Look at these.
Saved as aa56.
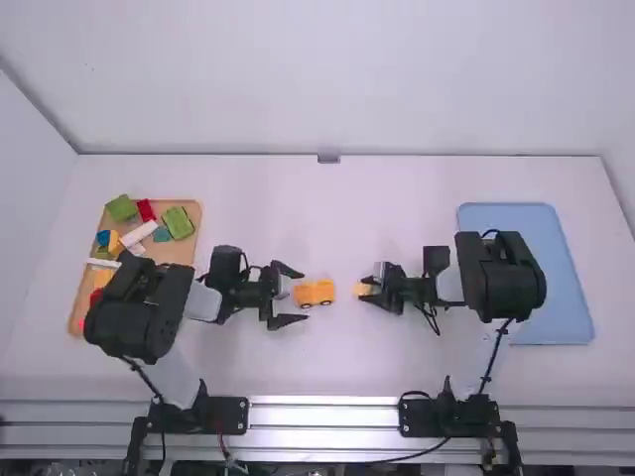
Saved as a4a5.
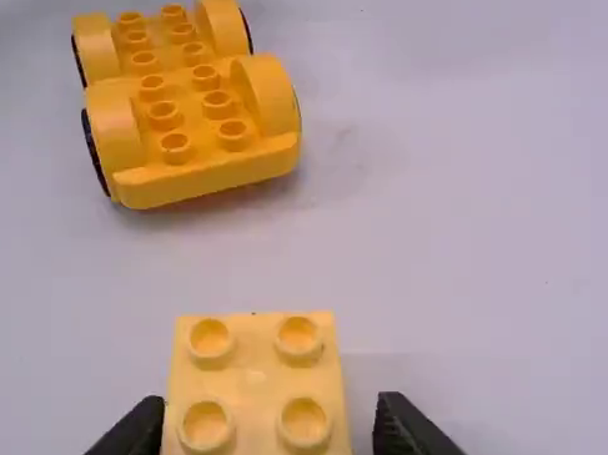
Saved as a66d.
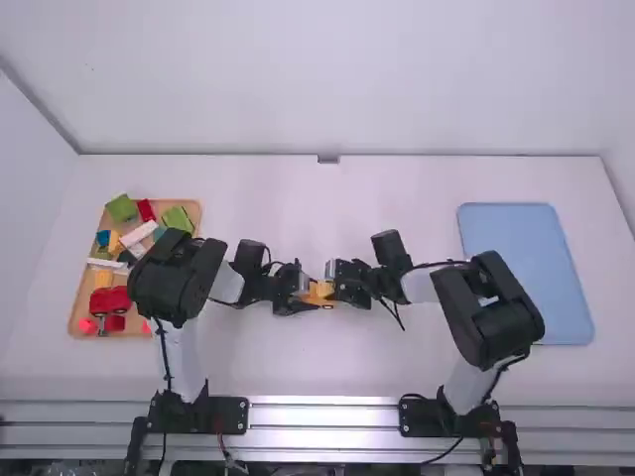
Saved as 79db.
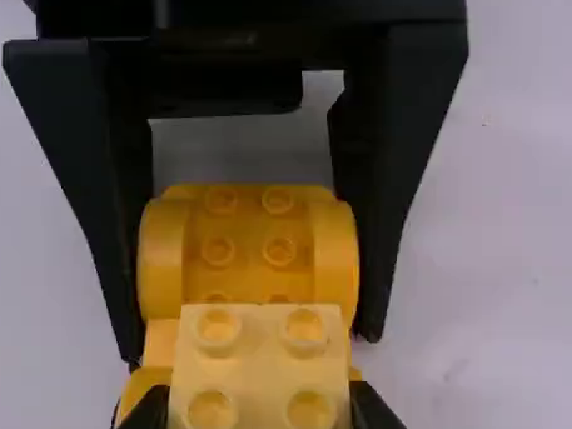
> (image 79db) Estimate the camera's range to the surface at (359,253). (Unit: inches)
~5.0 in
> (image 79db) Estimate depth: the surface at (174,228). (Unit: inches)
~4.5 in
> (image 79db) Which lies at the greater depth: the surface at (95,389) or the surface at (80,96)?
the surface at (95,389)
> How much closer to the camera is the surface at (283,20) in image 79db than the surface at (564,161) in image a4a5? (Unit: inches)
2.4 in
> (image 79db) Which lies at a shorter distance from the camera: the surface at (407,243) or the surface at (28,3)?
the surface at (28,3)
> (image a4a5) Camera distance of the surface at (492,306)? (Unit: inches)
~5.0 in
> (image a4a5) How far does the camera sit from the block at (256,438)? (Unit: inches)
~3.2 in
